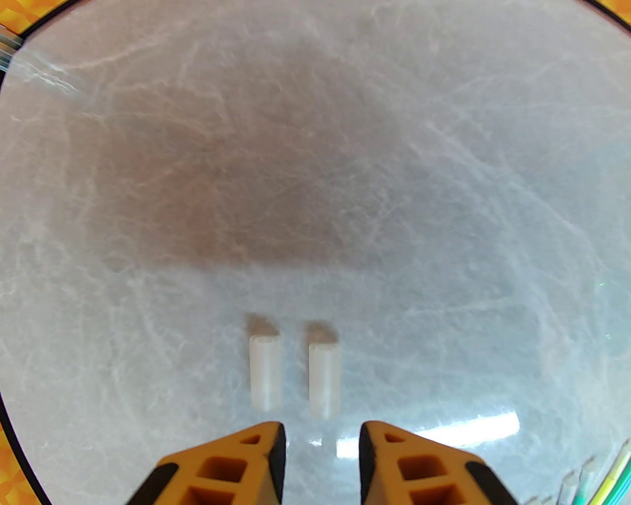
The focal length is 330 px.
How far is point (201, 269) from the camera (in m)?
0.159
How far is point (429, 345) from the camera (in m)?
0.157
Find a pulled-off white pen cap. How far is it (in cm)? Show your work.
Position in the image: (325, 356)
Opposite edges: (308, 380), (340, 380)
Size in the image = 340 − 308 = 32 px
Actual size ≈ 1.6 cm
Distance = focal length × actual size ÷ size in the image = 330 × 1.6 ÷ 32 = 16.5 cm
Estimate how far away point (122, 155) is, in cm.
15.7
